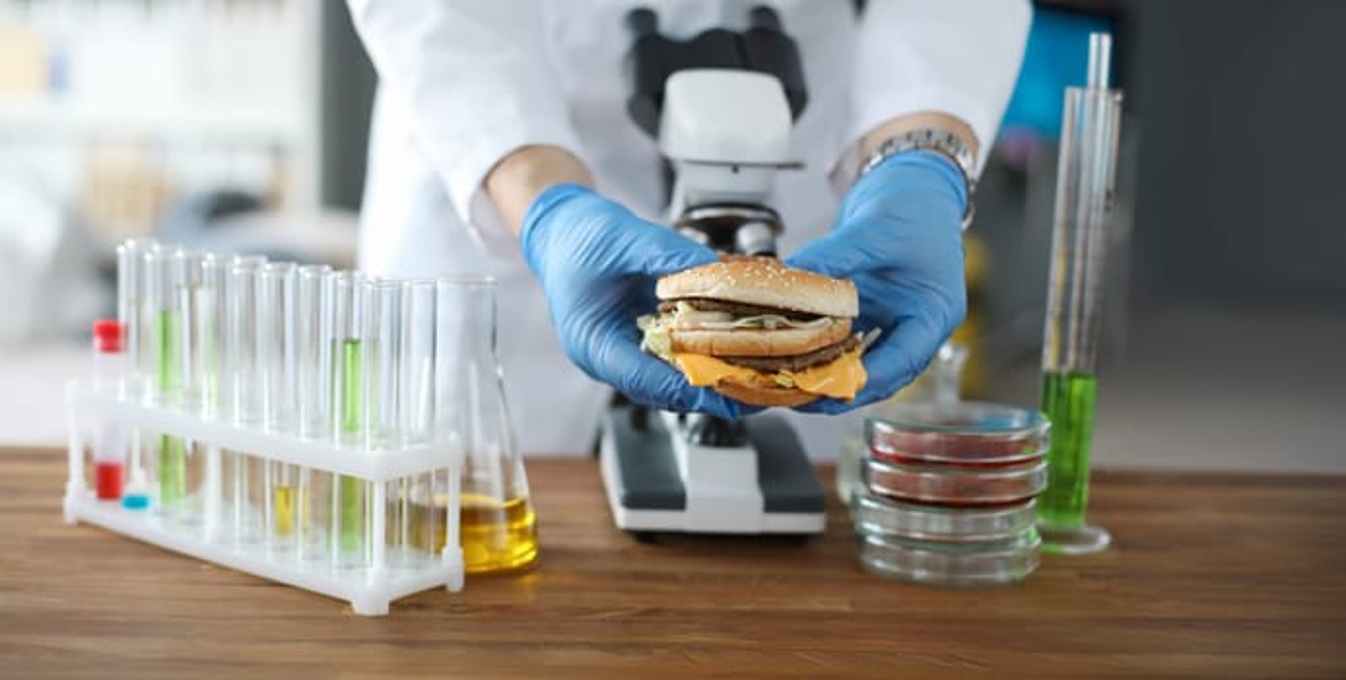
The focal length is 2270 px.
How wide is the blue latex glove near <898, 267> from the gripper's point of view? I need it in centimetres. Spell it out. nine centimetres
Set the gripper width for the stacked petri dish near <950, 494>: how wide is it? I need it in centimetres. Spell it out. eleven centimetres
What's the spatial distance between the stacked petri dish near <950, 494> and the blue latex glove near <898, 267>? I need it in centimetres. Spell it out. fourteen centimetres
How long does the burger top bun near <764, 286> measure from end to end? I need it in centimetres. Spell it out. ten centimetres
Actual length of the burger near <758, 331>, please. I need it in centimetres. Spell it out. eleven centimetres
